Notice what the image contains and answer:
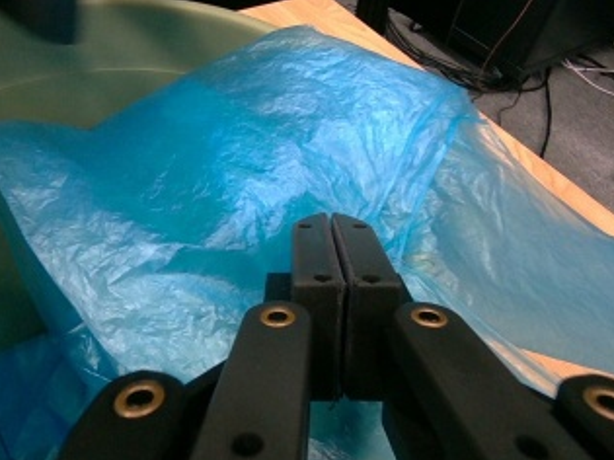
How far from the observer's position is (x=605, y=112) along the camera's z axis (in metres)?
1.567

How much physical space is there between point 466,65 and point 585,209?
53.44 inches

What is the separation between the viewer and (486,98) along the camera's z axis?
1.557m

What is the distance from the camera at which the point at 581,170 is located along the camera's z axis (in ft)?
4.481

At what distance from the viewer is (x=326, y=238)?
0.319 ft

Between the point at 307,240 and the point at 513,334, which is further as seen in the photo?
the point at 513,334

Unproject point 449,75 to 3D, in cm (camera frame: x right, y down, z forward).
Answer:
(51.3, -56.2, 155.8)

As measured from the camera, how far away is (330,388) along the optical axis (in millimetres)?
80

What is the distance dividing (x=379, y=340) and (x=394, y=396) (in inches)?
0.41

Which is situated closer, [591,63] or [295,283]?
[295,283]

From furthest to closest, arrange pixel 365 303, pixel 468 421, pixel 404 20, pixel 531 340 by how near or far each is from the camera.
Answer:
pixel 404 20 > pixel 531 340 > pixel 365 303 > pixel 468 421

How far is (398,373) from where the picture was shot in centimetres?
7.2

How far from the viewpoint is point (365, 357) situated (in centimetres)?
8.0

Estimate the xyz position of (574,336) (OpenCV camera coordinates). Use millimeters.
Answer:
(197, 79, 321)

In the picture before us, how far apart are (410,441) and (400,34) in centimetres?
179.8

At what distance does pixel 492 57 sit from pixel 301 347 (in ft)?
5.541

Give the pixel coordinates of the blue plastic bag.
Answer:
(203, 191)

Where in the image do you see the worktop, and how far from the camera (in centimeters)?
(556, 191), 41.7 centimeters

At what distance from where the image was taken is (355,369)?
0.080 meters
